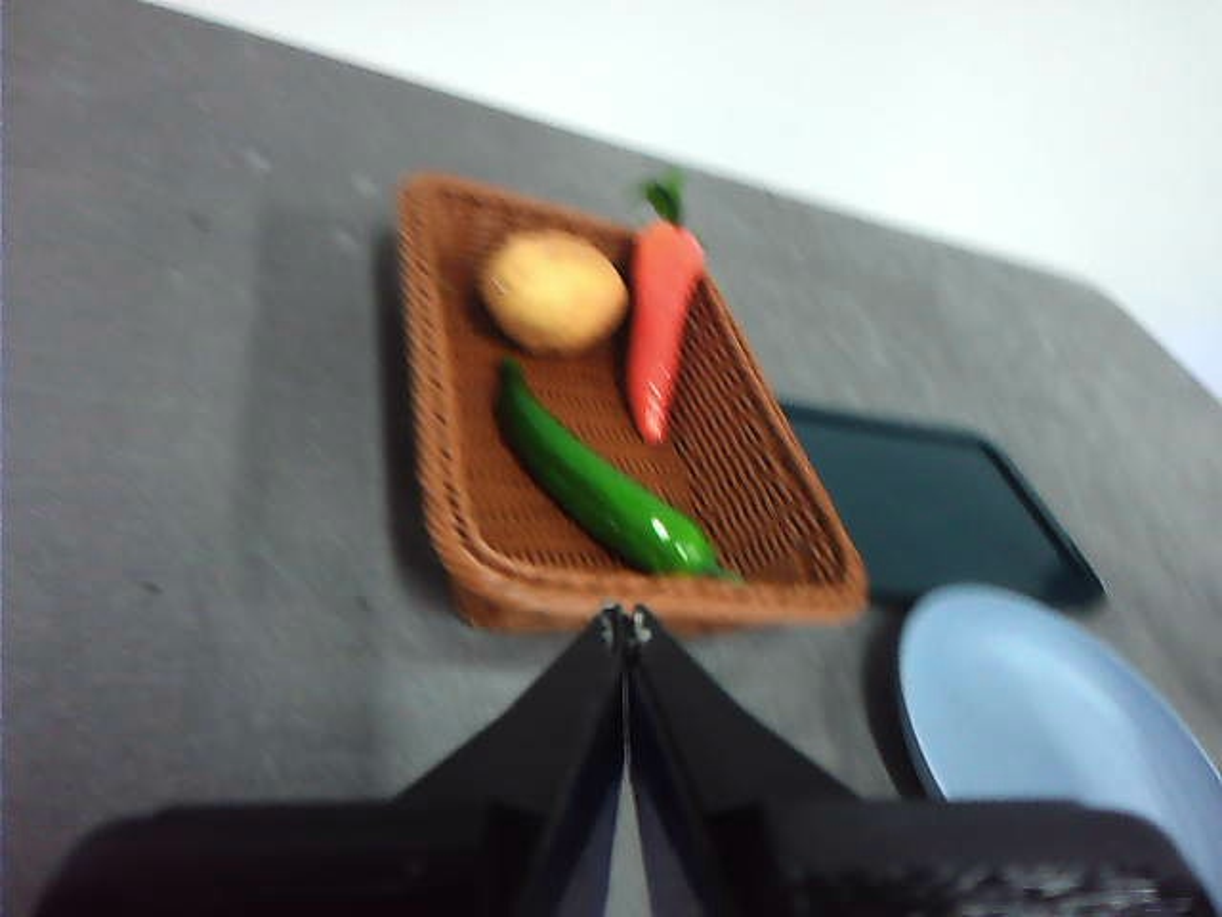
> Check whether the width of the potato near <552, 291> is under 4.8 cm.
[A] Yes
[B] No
[B]
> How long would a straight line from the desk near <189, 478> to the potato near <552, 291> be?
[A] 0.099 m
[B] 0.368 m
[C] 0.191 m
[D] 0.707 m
[C]
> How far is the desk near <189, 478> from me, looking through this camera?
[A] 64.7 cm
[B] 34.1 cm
[B]
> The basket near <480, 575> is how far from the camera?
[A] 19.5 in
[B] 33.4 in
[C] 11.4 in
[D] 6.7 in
[C]
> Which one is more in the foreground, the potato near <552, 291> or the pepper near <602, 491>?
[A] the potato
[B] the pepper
[B]
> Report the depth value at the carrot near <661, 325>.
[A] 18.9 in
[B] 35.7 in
[A]
